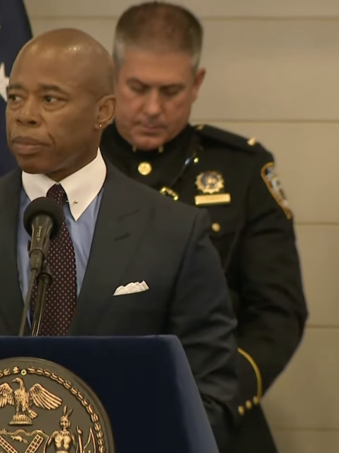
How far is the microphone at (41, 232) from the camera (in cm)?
756.1
